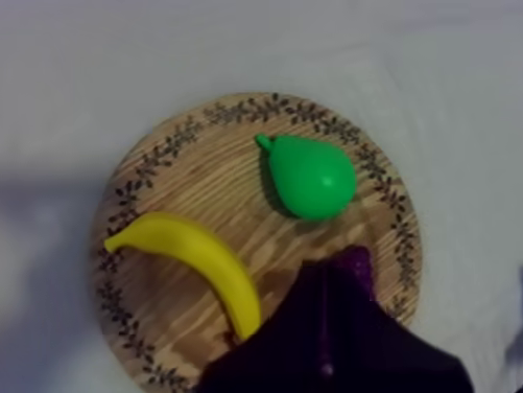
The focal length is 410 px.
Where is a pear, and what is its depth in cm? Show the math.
Location: (313, 172)
Edges: (298, 137), (330, 216)
Size in the image = sqrt((330 - 298)^2 + (216 - 137)^2) = 85 px
True size ≈ 7.7 cm
Distance from the camera = focal length * true size / size in the image = 410 * 7.7 / 85 = 37.1 cm
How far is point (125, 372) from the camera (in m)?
0.31
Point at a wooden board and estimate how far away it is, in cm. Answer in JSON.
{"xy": [191, 174], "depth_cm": 35.6}
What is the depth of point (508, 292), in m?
0.49
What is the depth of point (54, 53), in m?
0.32
